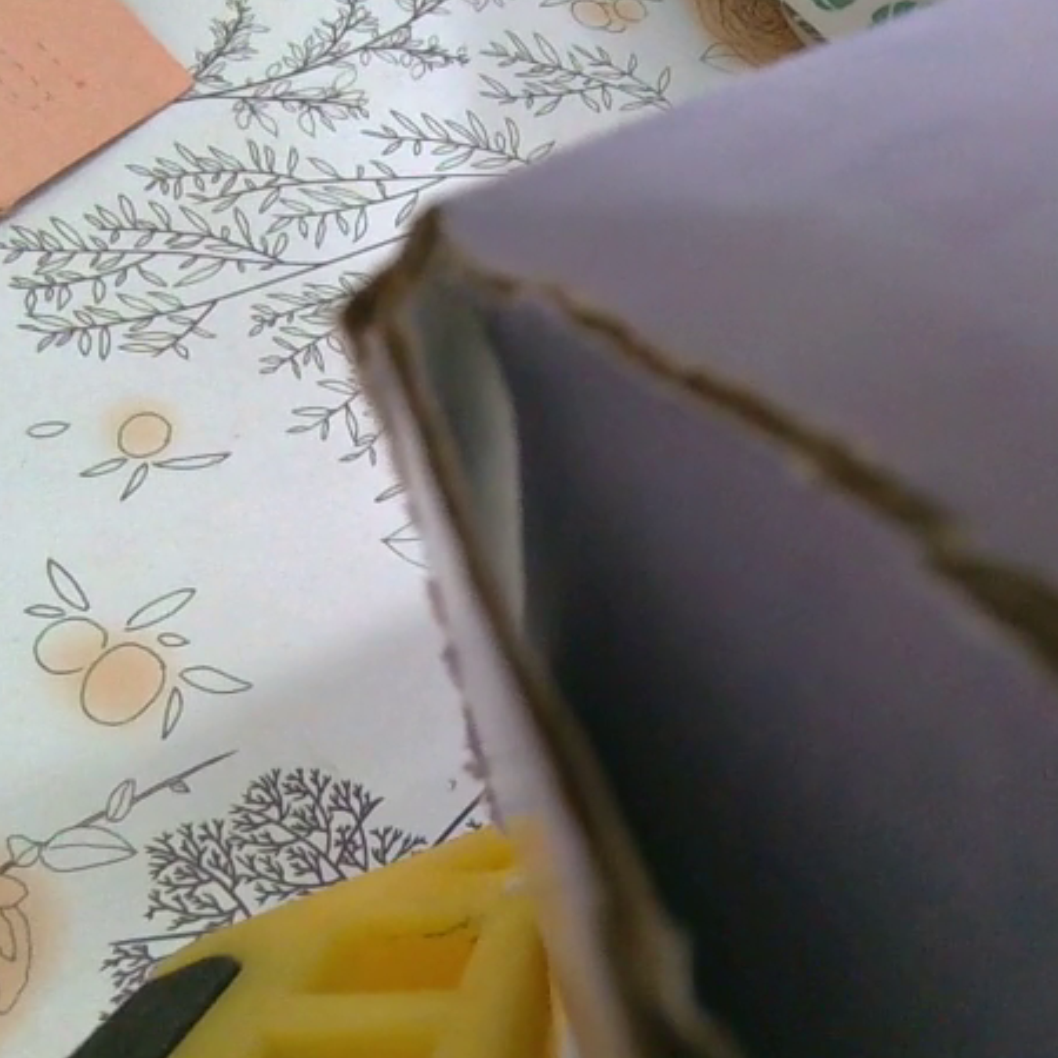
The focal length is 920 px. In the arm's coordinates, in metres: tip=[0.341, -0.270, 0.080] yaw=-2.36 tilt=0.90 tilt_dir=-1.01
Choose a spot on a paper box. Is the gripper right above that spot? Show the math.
Paper box: at (17, 67)
Going straight down, the gripper lands at: (560, 878)
Gap right in the picture ≈ -0.105 m
Gap up in the picture ≈ 0.134 m
Picture right, in the arm's axes = (cos(yaw), sin(yaw)) = (cos(-2.36), sin(-2.36)) = (-0.710, -0.704)
Picture up, in the arm's axes = (-sin(yaw), cos(yaw)) = (0.704, -0.710)
Move = gap right × picture right + gap up × picture up = -0.105 × (-0.710, -0.704) + 0.134 × (0.704, -0.710) = (0.169, -0.021) m
New position = tip + move = (0.341, -0.270) + (0.169, -0.021) = (0.510, -0.291) m
Length of the move = √(0.169² + (-0.021)²) = 0.170 m
Lined up (within 0.02 m)? 0.170 ≥ 0.02, so no
